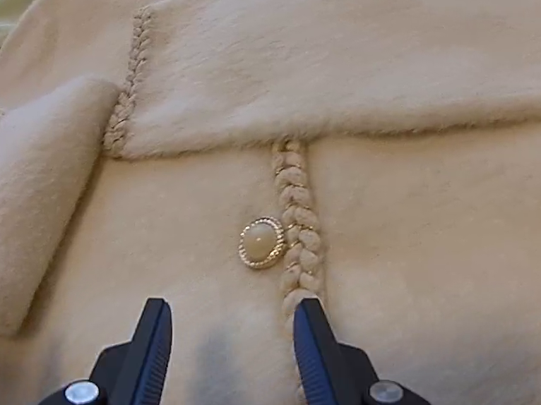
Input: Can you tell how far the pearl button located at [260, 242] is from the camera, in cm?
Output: 17.2cm.
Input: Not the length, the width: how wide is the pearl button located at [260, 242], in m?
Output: Probably around 0.020m.
